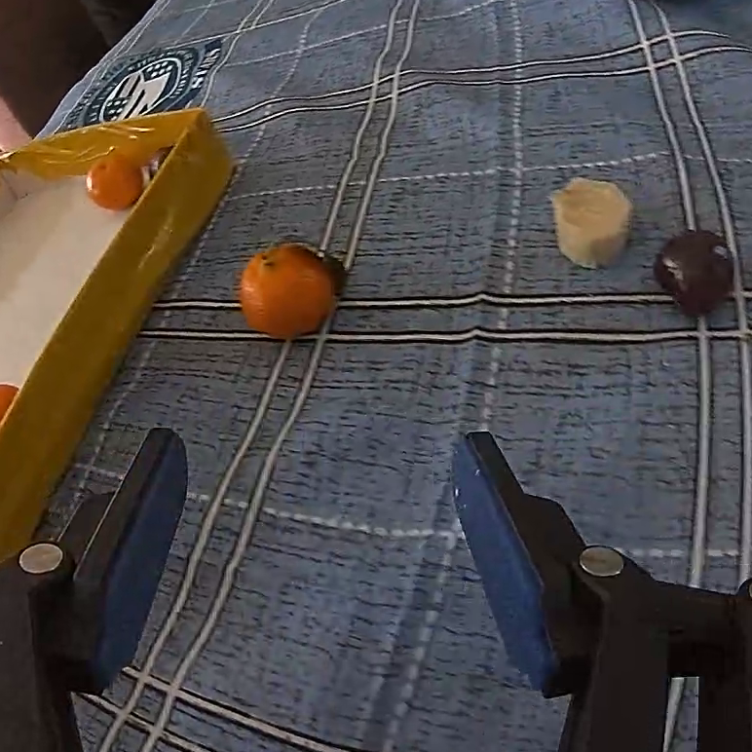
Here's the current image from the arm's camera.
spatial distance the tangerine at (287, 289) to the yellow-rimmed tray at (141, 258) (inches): 3.5
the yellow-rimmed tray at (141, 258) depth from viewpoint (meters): 0.272
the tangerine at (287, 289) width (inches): 1.5
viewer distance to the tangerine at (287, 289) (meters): 0.222
